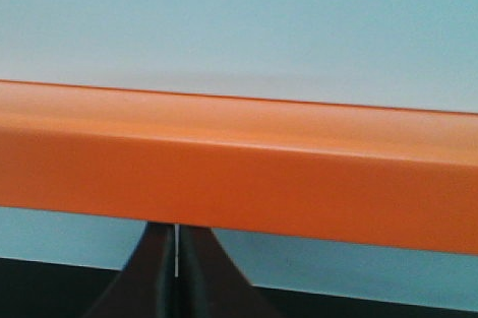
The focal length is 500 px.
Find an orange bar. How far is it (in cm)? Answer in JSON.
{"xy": [389, 177], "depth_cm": 10.1}
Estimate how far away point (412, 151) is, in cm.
10.0
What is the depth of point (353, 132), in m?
0.107
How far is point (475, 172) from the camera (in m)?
0.098
